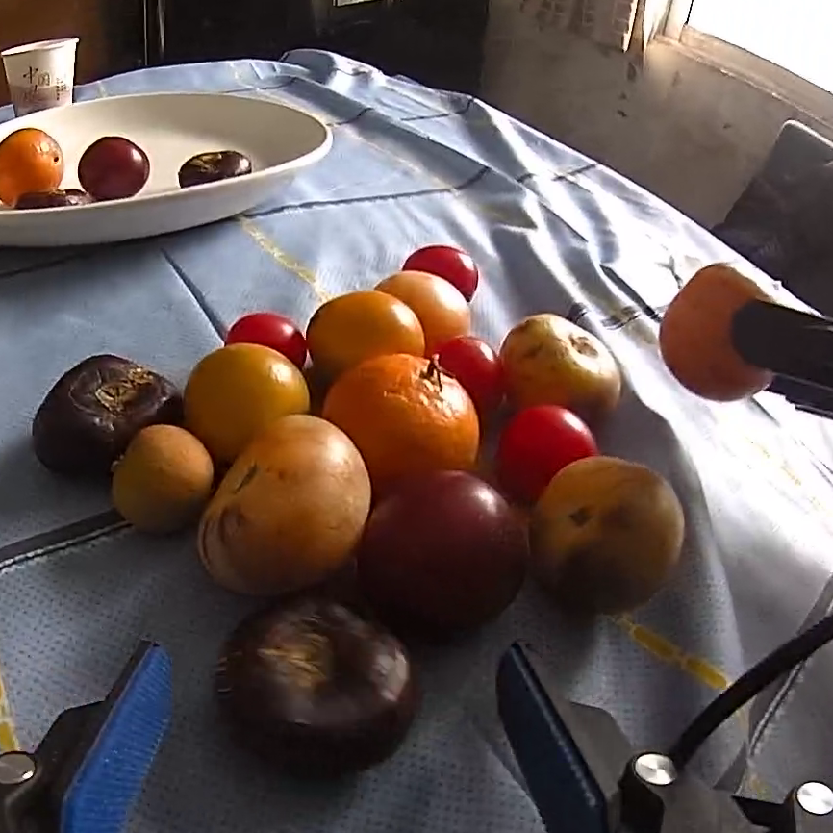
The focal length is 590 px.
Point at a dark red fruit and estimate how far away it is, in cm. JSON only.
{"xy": [113, 167], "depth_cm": 25.7}
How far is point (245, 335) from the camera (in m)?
0.188
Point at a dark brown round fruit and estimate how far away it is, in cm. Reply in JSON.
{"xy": [312, 684], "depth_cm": 11.3}
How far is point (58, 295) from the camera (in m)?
0.229
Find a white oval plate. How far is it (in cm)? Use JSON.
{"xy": [173, 128], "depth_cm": 36.9}
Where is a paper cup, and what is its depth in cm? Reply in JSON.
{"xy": [39, 71], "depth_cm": 36.2}
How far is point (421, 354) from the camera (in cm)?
19.2
